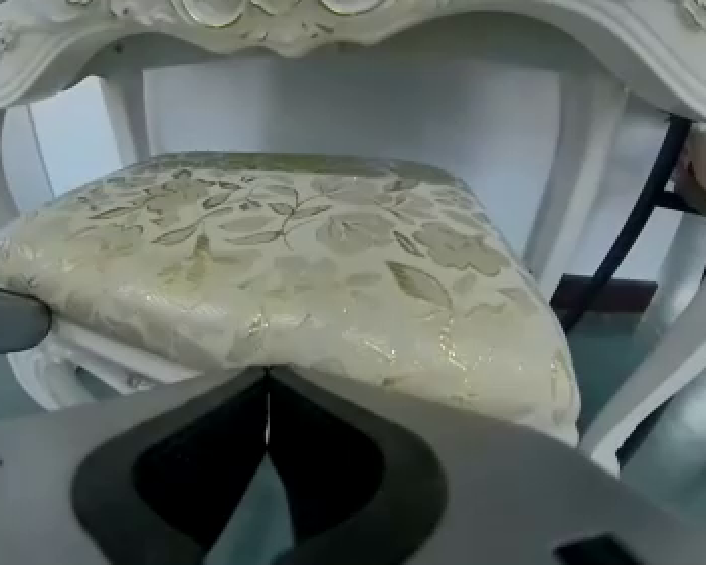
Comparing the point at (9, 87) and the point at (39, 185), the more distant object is the point at (39, 185).
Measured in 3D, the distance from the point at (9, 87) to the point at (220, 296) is two hundred ninety-four millimetres.
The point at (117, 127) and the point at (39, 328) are six hundred millimetres apart.
